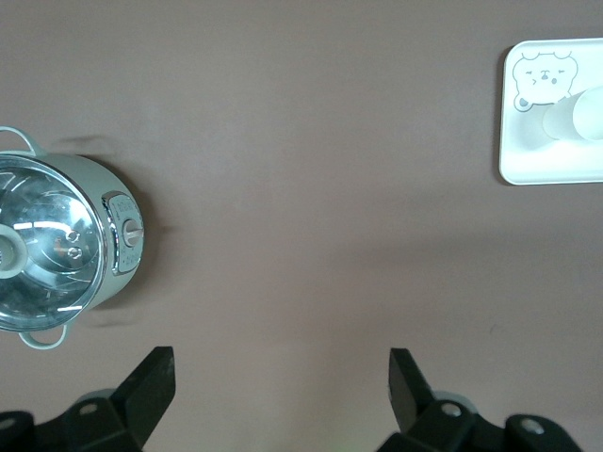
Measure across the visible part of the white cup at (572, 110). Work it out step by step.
Actual size ≈ 6.2 cm
Edge pixels: (572, 95), (572, 139)
Size in pixels = 139 - 95 = 44 px
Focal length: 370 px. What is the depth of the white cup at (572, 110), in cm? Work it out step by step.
Distance from the camera = focal length × actual size / size in pixels = 370 × 6.2 / 44 = 52.1 cm
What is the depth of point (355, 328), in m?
0.645
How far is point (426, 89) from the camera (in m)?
0.581
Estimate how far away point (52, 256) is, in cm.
56.0
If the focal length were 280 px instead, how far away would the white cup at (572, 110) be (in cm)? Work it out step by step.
Distance from the camera = focal length × actual size / size in pixels = 280 × 6.2 / 44 = 39.5 cm
